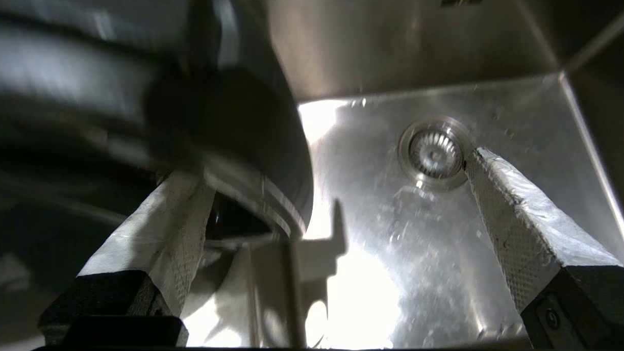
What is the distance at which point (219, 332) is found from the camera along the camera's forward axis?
228 mm

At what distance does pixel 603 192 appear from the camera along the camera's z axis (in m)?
0.48

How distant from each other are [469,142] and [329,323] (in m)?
0.34

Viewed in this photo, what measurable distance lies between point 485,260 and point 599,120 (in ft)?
0.88

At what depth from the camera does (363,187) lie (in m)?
0.49

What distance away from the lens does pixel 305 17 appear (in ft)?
1.18

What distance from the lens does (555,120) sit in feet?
1.69

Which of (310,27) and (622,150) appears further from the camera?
(622,150)

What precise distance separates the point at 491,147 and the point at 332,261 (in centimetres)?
29.8

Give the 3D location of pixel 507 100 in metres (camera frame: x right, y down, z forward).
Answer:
(0.308, -0.118, 0.524)

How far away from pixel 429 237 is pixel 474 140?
0.17m

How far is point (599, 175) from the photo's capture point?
0.49m

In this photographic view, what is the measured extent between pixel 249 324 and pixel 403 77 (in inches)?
15.44

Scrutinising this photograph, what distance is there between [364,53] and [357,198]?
197 mm

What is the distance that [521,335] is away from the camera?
43.0cm

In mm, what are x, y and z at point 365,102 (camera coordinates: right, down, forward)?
(82, -112, 519)

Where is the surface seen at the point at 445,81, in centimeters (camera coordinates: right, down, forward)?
(20.3, -14.3, 50.9)

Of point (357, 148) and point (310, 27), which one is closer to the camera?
point (310, 27)

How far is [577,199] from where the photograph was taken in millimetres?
483

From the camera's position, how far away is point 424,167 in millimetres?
499
